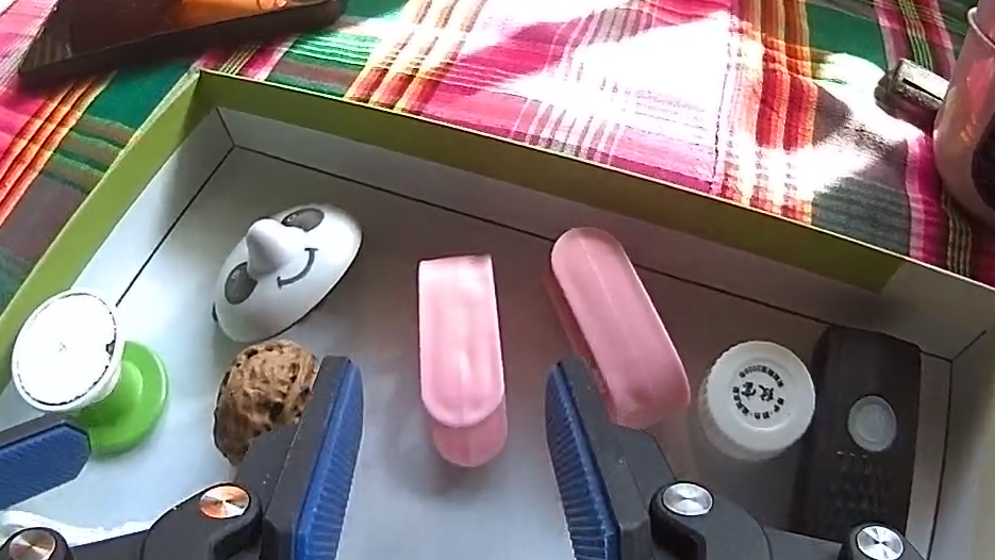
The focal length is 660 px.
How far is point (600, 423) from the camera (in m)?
0.097
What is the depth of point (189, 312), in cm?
17.9
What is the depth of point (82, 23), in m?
0.268
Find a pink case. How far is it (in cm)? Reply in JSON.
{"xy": [461, 364], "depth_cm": 13.7}
